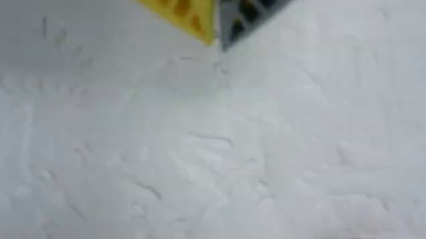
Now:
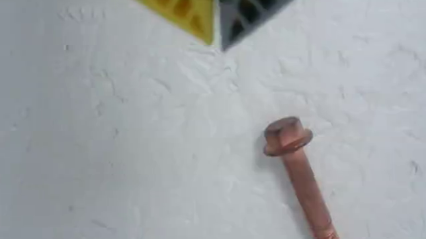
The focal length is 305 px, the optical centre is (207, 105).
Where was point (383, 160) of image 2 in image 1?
out of view
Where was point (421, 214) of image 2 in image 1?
out of view
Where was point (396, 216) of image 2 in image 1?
out of view
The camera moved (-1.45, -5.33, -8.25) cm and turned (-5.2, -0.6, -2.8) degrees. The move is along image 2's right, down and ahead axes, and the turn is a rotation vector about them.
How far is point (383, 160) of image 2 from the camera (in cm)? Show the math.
Match in image 1: out of view, so can't triangulate
Estimated depth ~ 24.3 cm
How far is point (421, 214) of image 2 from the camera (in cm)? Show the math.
Match in image 1: out of view, so can't triangulate
Estimated depth ~ 23.5 cm
